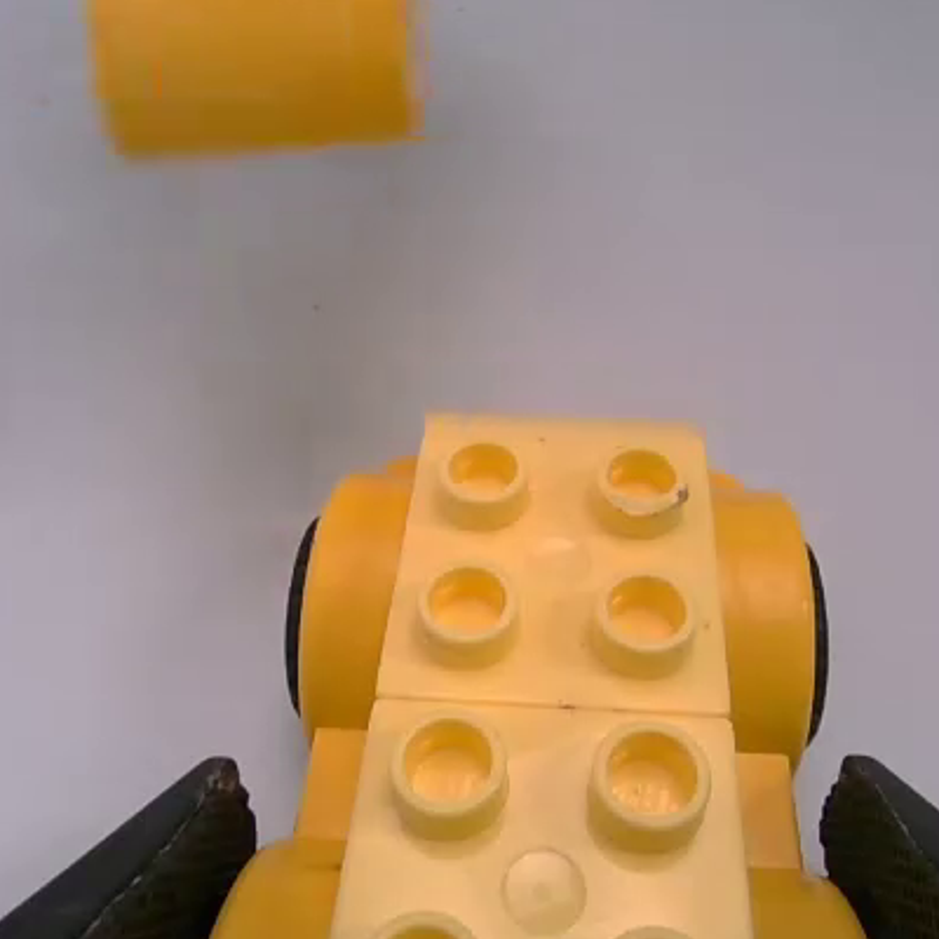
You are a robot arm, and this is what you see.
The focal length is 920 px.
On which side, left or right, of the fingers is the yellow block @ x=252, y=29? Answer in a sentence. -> In the photo, the yellow block @ x=252, y=29 is found to the left of the gripper.
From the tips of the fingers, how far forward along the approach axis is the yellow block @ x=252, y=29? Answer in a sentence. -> The remaining forward travel before the fingers are even with the yellow block @ x=252, y=29 is 3.5 cm.
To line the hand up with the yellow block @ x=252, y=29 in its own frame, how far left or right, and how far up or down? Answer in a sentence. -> Aligning the claw with the yellow block @ x=252, y=29 in the gripper's own frame takes 2.8 cm left and 7.3 cm up.
